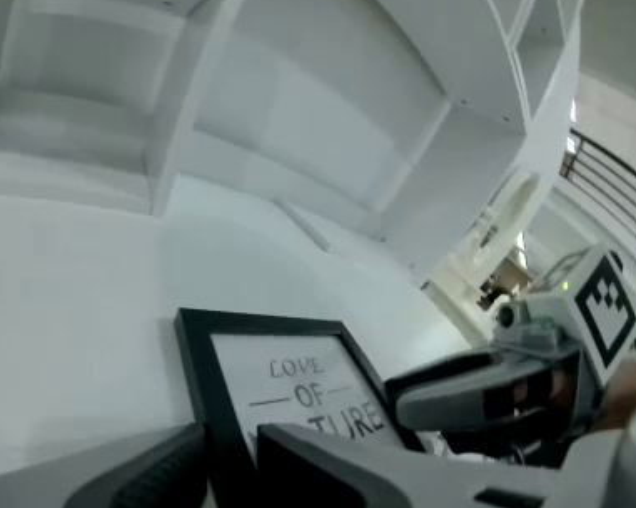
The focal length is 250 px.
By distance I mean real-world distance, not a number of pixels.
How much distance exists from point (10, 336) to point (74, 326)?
34 mm

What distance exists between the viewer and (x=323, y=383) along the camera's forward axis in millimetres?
155

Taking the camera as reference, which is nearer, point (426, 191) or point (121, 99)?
point (121, 99)

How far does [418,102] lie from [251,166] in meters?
0.524

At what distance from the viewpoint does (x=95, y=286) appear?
11.6 centimetres

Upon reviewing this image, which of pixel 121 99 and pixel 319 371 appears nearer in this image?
pixel 319 371

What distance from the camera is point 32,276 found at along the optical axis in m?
0.087

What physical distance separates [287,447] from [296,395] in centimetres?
6.1

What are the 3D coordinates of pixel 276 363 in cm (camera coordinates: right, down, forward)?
(-2.3, 6.7, 14.4)

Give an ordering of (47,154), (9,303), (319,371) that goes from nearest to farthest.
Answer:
(9,303)
(319,371)
(47,154)

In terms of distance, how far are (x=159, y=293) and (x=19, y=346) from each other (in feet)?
0.312

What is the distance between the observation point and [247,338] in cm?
14.5

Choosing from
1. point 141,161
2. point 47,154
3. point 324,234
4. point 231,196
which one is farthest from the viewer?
point 324,234

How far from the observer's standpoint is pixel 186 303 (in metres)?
0.155

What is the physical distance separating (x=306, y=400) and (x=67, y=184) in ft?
0.913

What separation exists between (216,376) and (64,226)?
0.175 meters

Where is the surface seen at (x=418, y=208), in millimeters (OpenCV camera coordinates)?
(305, -142, 805)

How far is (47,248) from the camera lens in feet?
0.360

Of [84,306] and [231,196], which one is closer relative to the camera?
[84,306]

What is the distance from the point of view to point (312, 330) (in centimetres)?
19.1

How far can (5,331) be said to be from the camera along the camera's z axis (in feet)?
0.181

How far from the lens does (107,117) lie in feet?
0.979

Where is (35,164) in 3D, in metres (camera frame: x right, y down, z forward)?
(-0.278, -0.117, 0.157)
